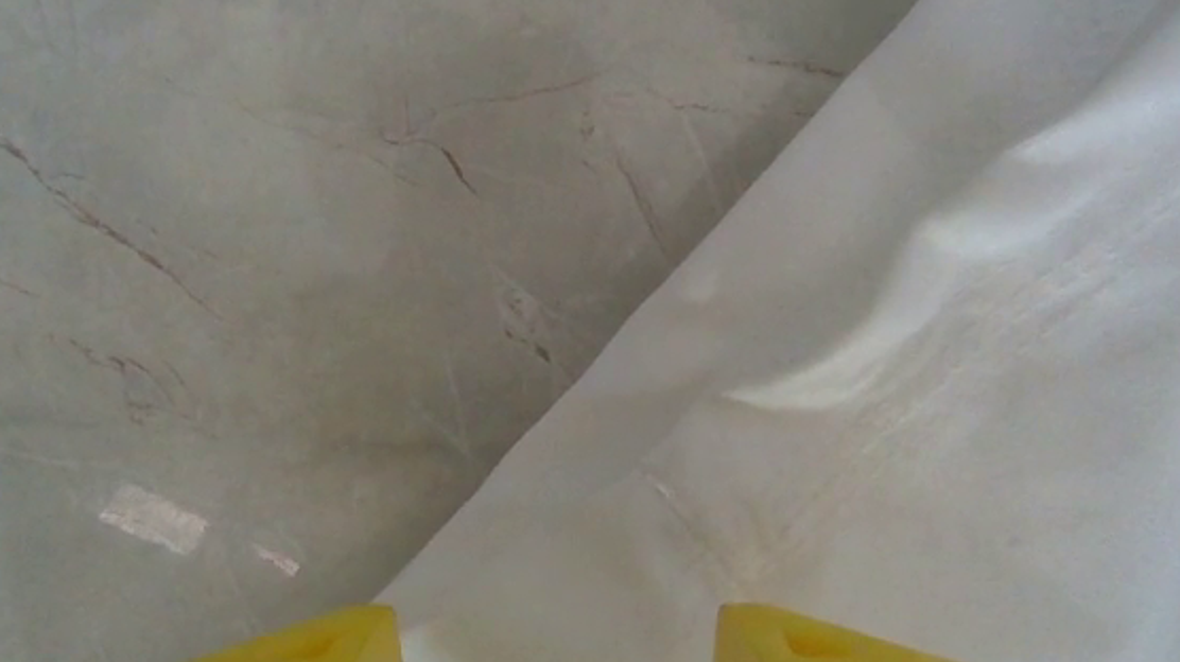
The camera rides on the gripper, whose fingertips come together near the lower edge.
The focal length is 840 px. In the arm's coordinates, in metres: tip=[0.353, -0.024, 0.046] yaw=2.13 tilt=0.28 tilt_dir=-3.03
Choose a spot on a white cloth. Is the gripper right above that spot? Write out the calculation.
White cloth: at (928, 406)
Where the gripper would land: (549, 616)
Gap right in the image ≈ 0.053 m
Gap up in the image ≈ 0.020 m
Image right, in the arm's axes = (cos(yaw), sin(yaw)) = (cos(2.13), sin(2.13)) = (-0.531, 0.848)
Image up, in the arm's axes = (-sin(yaw), cos(yaw)) = (-0.848, -0.531)
Move = gap right * image right + gap up * image up = 0.053 * (-0.531, 0.848) + 0.020 * (-0.848, -0.531) = (-0.045, 0.034) m
New position = tip + move = (0.353, -0.024) + (-0.045, 0.034) = (0.308, 0.010) m
Distance to move = sqrt((-0.045)^2 + 0.034^2) = 0.056 m
Lined up (within 0.02 m)? 0.056 >= 0.02, so no
